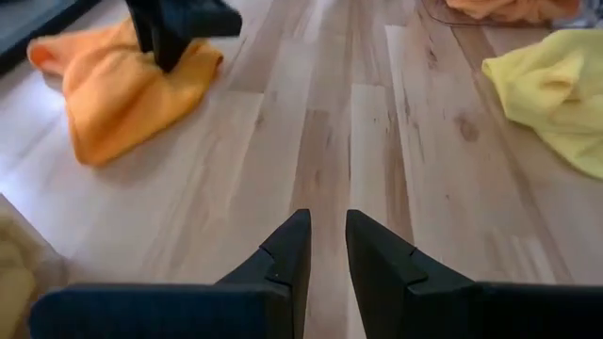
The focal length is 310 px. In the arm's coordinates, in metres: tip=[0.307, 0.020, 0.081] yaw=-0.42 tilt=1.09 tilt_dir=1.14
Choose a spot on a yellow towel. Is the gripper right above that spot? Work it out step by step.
Yellow towel: at (545, 75)
Spot straight below the gripper: (318, 312)
Error right in the image ≈ 0.169 m
Error up in the image ≈ 0.144 m
Image right, in the arm's axes = (cos(yaw), sin(yaw)) = (cos(-0.42), sin(-0.42)) = (0.913, -0.408)
Image up, in the arm's axes = (-sin(yaw), cos(yaw)) = (0.408, 0.913)
Move = error right × image right + error up × image up = 0.169 × (0.913, -0.408) + 0.144 × (0.408, 0.913) = (0.213, 0.063) m
New position = tip + move = (0.307, 0.020) + (0.213, 0.063) = (0.520, 0.083) m
Length of the move = √(0.213² + 0.063²) = 0.222 m
Lined up (within 0.02 m)? 0.222 ≥ 0.02, so no
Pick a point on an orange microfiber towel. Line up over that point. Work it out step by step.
Orange microfiber towel: at (126, 99)
Spot straight below the gripper: (318, 312)
Error right in the image ≈ -0.160 m
Error up in the image ≈ 0.160 m
Image right, in the arm's axes = (cos(yaw), sin(yaw)) = (cos(-0.42), sin(-0.42)) = (0.913, -0.408)
Image up, in the arm's axes = (-sin(yaw), cos(yaw)) = (0.408, 0.913)
Move = error right × image right + error up × image up = -0.160 × (0.913, -0.408) + 0.160 × (0.408, 0.913) = (-0.081, 0.211) m
New position = tip + move = (0.307, 0.020) + (-0.081, 0.211) = (0.226, 0.231) m
Length of the move = √((-0.081)² + 0.211²) = 0.226 m
Lined up before the move (within 0.02 m)? 0.226 ≥ 0.02, so no
